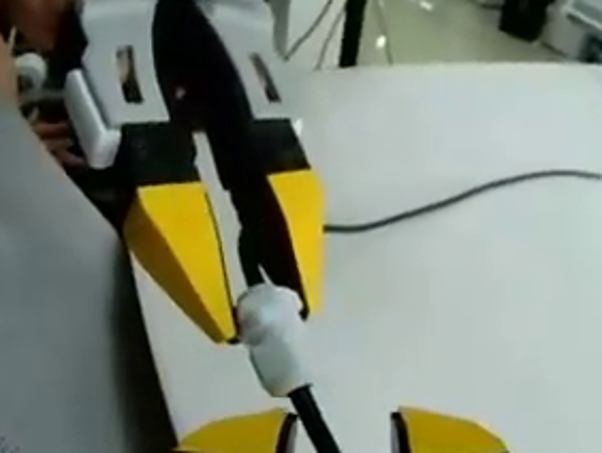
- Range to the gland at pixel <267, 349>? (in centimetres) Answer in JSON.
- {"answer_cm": 12.5}
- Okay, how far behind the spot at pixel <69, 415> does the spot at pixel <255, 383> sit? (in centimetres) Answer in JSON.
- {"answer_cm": 6.6}
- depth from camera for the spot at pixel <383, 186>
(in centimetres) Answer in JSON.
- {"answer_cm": 43.7}
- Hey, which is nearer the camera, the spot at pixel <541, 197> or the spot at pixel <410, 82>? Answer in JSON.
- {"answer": "spot at pixel <541, 197>"}
